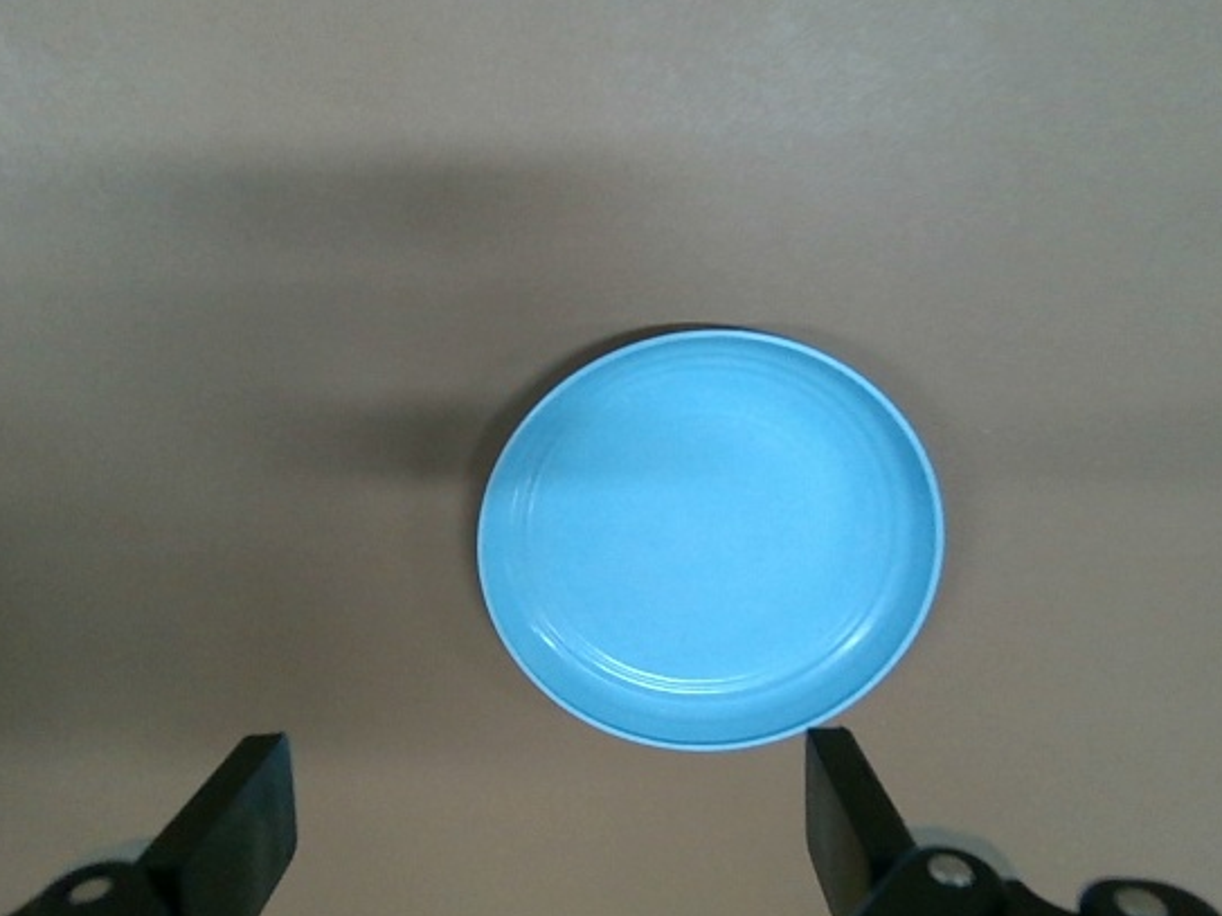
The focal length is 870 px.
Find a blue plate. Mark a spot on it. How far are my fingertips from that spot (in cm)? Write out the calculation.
Where the fingertips would meet: at (550, 741), depth ≈ 16.4 cm
Blue plate: at (710, 523), depth ≈ 38.3 cm
Forward = object depth − fingertip depth = 38.3 − 16.4 = 21.9 cm
Right of the fingertips ≈ 5.6 cm
Down from the fingertips ≈ -1.6 cm
Distance = √(forward² + right² + down²) = √(21.9² + 5.6² + (-1.6)²) = 22.7 cm
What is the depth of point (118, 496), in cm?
39.1
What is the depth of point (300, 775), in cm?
43.8
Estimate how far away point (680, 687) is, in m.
0.404
